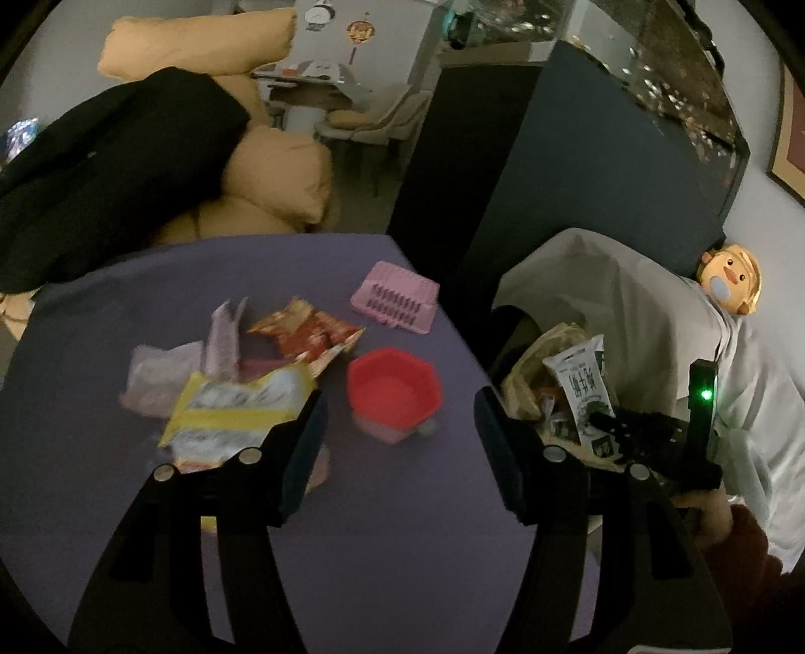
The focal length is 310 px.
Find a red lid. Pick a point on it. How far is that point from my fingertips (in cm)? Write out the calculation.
Where the fingertips would meet: at (399, 402), depth ≈ 13.1 cm
Red lid: at (395, 389), depth ≈ 21.2 cm
Forward = object depth - fingertip depth = 21.2 - 13.1 = 8.1 cm
Right of the fingertips ≈ -0.2 cm
Down from the fingertips ≈ 1.2 cm
Distance = sqrt(forward^2 + right^2 + down^2) = sqrt(8.1^2 + (-0.2)^2 + 1.2^2) = 8.2 cm
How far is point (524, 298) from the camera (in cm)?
51.5
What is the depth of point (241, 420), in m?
0.149
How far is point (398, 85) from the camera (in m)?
1.769
